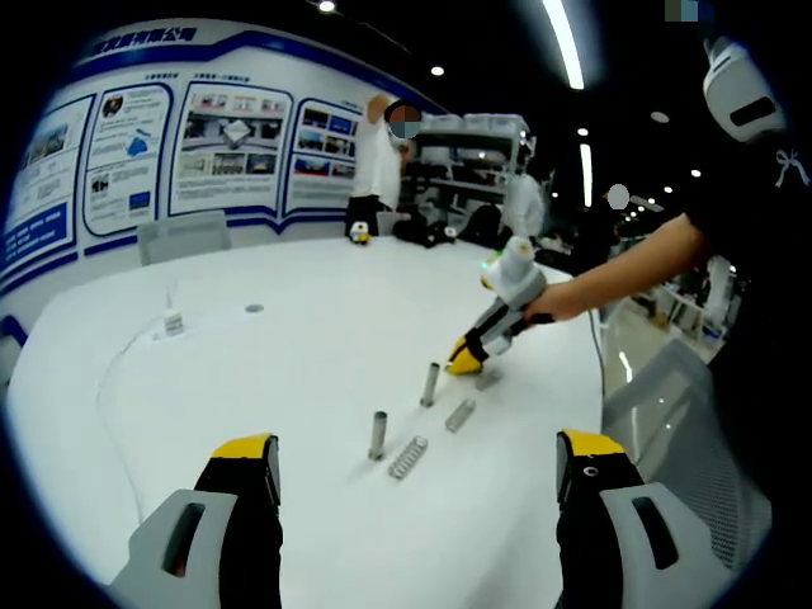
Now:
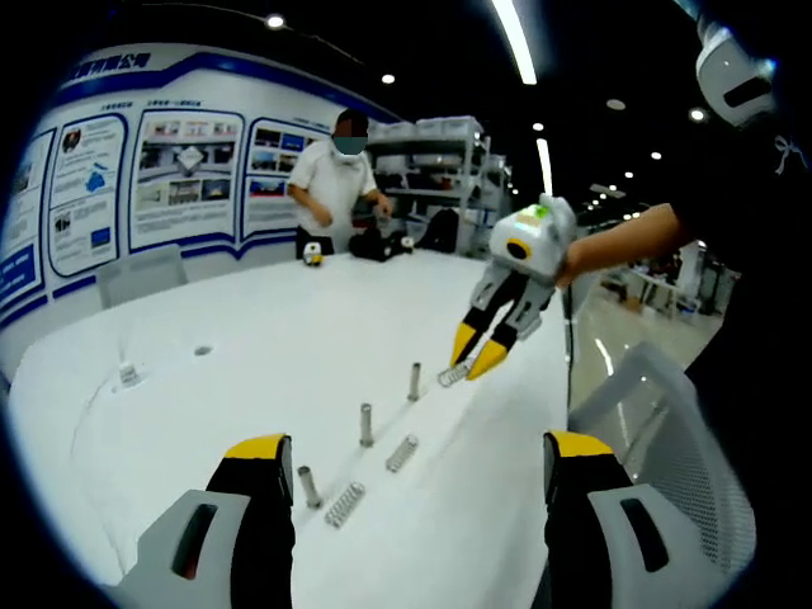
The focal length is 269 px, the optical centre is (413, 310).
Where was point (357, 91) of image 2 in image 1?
[405, 81]
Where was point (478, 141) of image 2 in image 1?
[524, 140]
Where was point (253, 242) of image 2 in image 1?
[294, 219]
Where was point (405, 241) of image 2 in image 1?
[448, 231]
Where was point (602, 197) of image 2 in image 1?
[640, 209]
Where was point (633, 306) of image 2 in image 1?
[661, 323]
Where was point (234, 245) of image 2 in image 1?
[275, 219]
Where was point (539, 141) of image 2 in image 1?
[583, 146]
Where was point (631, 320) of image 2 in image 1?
[657, 337]
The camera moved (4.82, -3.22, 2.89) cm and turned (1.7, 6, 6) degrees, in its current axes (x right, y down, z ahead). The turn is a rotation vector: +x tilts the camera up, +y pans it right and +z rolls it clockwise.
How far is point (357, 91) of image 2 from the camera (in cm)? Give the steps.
Match in image 1: (405, 81)
Lens distortion: too large to triangulate
Estimated depth ≈ 237.3 cm
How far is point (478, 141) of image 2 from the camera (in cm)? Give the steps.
Match in image 1: (524, 140)
Lens distortion: too large to triangulate
Estimated depth ≈ 226.9 cm
